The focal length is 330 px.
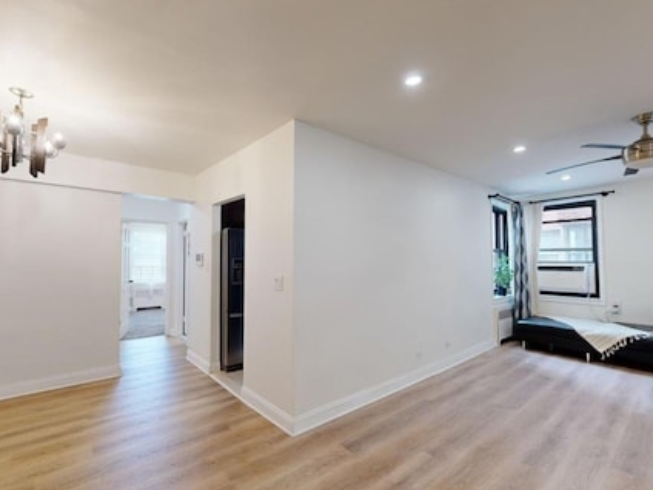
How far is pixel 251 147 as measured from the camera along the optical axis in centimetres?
339

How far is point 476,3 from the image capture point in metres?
1.64

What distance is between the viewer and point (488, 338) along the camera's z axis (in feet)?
18.0

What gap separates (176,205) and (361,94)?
17.1ft

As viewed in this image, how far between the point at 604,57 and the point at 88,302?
5196mm

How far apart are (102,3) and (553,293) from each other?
24.2ft

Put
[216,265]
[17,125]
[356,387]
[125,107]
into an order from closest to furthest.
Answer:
[17,125] < [125,107] < [356,387] < [216,265]

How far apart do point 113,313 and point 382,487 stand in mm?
3600

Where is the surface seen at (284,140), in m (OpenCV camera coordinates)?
(-0.40, -0.93, 2.92)

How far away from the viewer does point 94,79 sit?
2.13m

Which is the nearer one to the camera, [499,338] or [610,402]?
[610,402]

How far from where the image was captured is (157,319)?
7.62 meters

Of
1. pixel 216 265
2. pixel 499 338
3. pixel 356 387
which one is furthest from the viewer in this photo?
pixel 499 338

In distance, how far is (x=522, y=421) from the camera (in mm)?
3030

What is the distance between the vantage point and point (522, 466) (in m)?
2.37

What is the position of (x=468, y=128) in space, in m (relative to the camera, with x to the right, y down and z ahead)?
(1.33, -1.10, 3.20)

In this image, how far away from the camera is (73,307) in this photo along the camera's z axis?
3.64m

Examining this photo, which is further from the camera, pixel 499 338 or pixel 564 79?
pixel 499 338

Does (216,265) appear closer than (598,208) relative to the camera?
Yes

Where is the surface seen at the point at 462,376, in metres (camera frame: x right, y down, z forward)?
(1.66, 1.63, 4.14)

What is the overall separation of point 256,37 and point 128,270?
7.53 metres

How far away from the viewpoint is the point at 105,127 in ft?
9.52

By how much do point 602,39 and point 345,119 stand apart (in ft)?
5.47
